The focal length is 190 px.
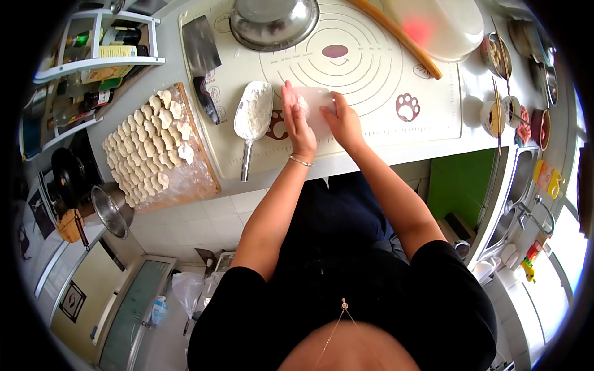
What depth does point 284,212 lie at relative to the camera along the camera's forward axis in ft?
1.18

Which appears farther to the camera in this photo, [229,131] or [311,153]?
[229,131]

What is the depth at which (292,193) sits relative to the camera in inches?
14.52

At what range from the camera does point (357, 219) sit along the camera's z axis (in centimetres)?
39.0

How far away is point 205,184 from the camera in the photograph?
0.47 m

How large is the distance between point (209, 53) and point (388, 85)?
0.53m

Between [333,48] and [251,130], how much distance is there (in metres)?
0.26

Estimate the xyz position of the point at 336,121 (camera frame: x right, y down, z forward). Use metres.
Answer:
(0.076, -0.124, 0.346)

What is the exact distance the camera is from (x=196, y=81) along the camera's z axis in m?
0.35

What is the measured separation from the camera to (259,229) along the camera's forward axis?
1.101 ft

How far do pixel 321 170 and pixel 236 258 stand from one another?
0.948ft

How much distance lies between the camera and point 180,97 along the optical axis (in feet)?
1.19

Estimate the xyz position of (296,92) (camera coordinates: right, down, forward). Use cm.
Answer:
(-0.3, -20.2, 37.7)

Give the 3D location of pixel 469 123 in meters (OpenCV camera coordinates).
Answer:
(0.514, -0.193, 0.370)

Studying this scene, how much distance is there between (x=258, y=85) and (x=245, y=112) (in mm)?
67

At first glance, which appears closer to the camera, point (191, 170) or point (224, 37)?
point (224, 37)

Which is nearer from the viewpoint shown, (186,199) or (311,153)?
(311,153)

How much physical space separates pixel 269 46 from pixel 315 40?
10.0cm

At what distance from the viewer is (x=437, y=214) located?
3.372ft

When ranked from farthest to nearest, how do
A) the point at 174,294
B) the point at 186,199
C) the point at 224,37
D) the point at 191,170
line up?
the point at 174,294 → the point at 186,199 → the point at 191,170 → the point at 224,37

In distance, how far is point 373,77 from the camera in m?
0.35

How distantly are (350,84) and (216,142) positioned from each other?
0.35 meters

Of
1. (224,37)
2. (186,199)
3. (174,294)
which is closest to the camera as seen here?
(224,37)
